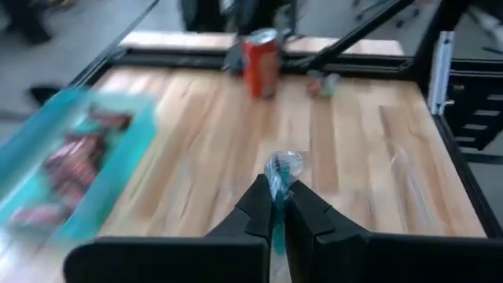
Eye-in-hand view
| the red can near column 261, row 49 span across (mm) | 64 |
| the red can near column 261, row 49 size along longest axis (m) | 0.13 |
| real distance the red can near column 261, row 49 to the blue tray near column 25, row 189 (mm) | 449 |
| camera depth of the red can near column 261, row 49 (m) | 0.45 |
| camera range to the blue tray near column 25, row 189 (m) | 0.40 |
